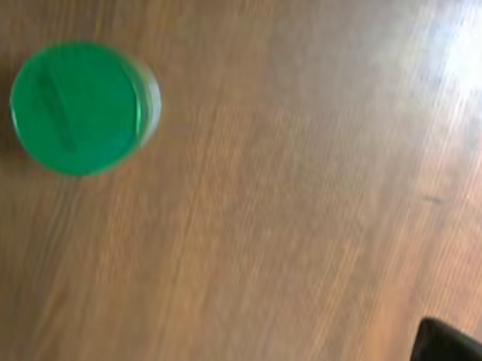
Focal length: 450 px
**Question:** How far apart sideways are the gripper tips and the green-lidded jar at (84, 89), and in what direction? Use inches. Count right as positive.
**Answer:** -1.9

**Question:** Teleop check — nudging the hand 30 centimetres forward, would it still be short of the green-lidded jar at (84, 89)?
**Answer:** no

